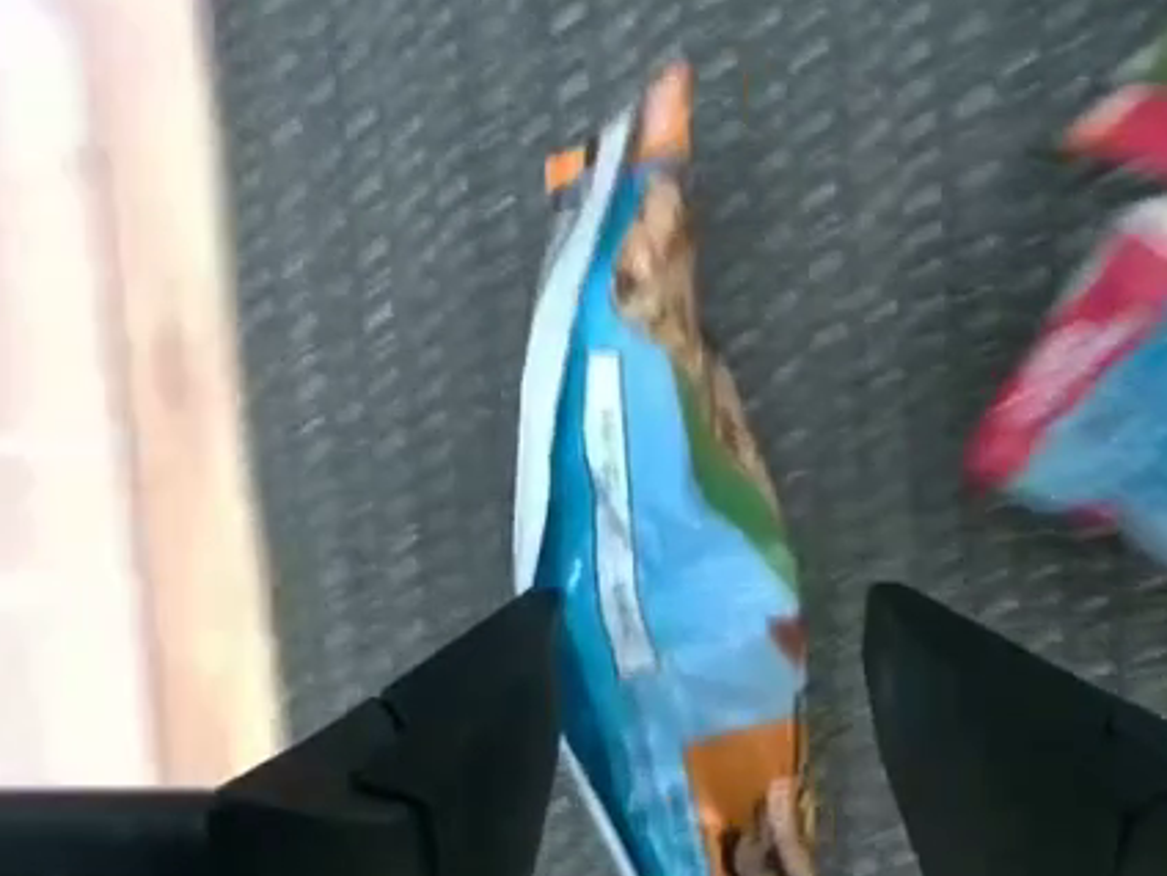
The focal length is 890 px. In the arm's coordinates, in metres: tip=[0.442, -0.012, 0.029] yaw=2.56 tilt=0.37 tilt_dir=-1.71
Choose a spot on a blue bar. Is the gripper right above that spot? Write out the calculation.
Blue bar: at (661, 549)
Spot straight below the gripper: (722, 629)
Gap right in the image: about -0.007 m
Gap up in the image: about 0.010 m
Image right, in the arm's axes = (cos(yaw), sin(yaw)) = (cos(2.56), sin(2.56)) = (-0.836, 0.549)
Image up, in the arm's axes = (-sin(yaw), cos(yaw)) = (-0.549, -0.836)
Move = gap right * image right + gap up * image up = -0.007 * (-0.836, 0.549) + 0.010 * (-0.549, -0.836) = (0.000, -0.012) m
Goal = tip + move = (0.442, -0.012) + (0.000, -0.012) = (0.442, -0.024) m
Distance to move = sqrt(0.000^2 + (-0.012)^2) = 0.012 m
Lined up (within 0.02 m)? 0.012 < 0.02, so yes
